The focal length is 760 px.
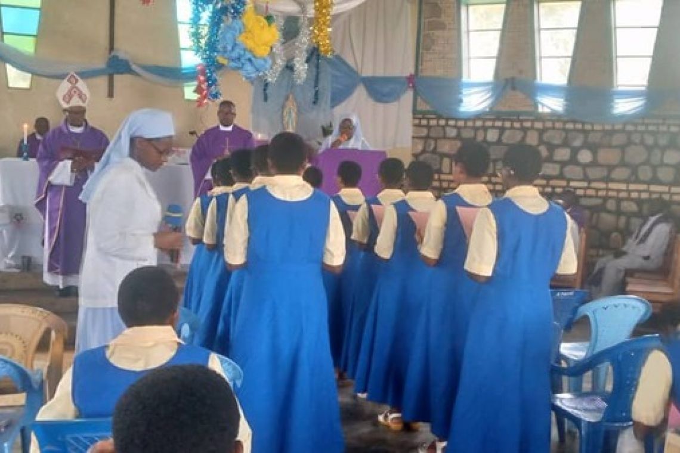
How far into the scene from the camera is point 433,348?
4.15 meters

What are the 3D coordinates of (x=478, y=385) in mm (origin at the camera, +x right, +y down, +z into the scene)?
(631, 725, 3471)

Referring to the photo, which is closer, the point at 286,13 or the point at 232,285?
the point at 232,285

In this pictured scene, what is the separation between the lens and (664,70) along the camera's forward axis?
9.16 m

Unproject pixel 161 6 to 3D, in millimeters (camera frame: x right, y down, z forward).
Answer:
(-2423, -3000, 10391)

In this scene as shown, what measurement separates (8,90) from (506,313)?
8468mm

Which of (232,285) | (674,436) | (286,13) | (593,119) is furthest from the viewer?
(593,119)

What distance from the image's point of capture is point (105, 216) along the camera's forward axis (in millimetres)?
3191

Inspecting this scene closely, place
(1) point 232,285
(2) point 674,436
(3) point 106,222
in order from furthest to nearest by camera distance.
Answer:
(1) point 232,285, (3) point 106,222, (2) point 674,436

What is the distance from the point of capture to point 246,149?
468 centimetres

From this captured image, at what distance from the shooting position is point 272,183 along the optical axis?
10.9 feet

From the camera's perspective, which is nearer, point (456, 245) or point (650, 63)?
point (456, 245)

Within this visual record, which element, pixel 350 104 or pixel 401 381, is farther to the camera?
pixel 350 104

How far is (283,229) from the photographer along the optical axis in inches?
130

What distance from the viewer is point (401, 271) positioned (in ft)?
14.4

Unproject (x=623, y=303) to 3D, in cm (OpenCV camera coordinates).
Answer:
(147, 40, 395)

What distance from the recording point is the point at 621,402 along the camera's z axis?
3.18 meters

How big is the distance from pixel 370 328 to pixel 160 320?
271 cm

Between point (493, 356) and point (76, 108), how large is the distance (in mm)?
4293

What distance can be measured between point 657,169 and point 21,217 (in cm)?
707

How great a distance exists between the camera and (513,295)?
3.35 m

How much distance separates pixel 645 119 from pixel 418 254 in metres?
5.98

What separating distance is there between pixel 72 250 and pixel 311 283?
11.1 ft
